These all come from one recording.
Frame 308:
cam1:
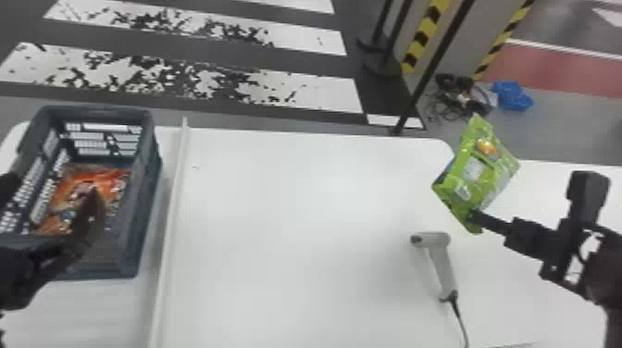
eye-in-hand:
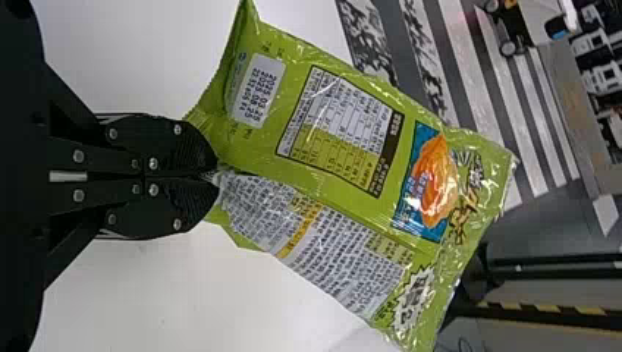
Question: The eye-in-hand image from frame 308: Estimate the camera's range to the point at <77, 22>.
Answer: 30 cm

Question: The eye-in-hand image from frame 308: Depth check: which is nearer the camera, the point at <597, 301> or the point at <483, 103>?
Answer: The point at <597, 301>

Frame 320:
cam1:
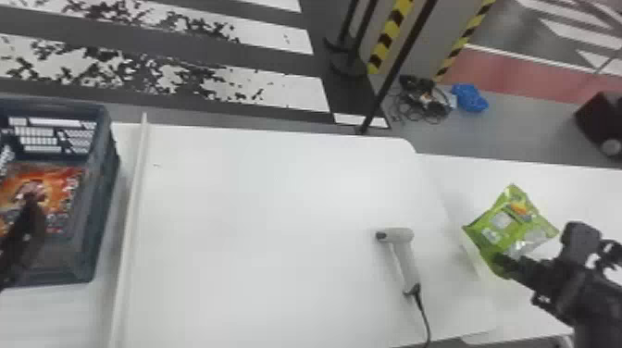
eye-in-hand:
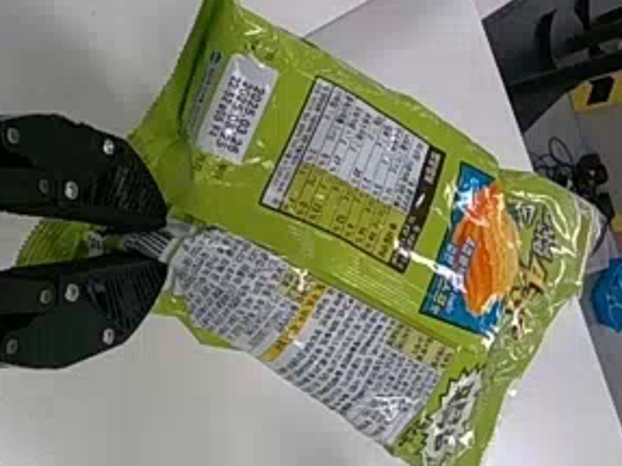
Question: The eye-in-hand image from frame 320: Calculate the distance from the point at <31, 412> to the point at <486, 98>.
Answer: 45 cm

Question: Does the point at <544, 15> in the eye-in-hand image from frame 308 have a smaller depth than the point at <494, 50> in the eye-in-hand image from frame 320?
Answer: No

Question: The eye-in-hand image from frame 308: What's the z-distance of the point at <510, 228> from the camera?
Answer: 270 cm

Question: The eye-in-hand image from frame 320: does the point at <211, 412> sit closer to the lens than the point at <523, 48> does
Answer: Yes

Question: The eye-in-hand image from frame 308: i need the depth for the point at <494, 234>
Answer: 250 cm

